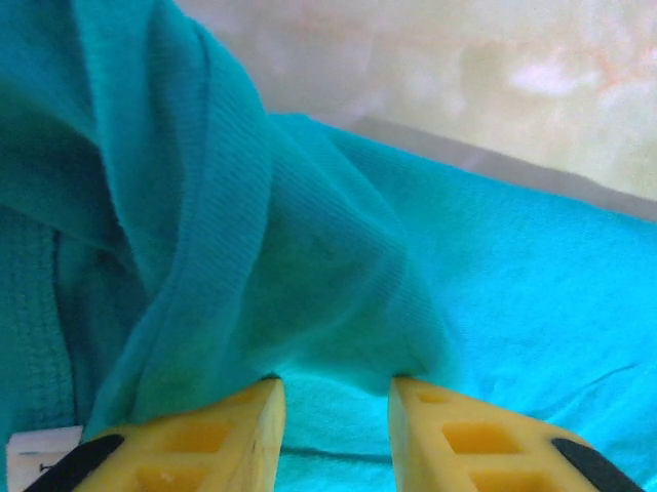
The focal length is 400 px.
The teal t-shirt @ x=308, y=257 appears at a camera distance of 8 cm.
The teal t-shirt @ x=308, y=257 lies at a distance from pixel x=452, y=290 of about 5 cm.
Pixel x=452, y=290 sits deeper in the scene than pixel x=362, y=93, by 3 cm.
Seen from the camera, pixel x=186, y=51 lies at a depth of 6 cm.
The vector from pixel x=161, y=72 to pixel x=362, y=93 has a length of 4 cm.
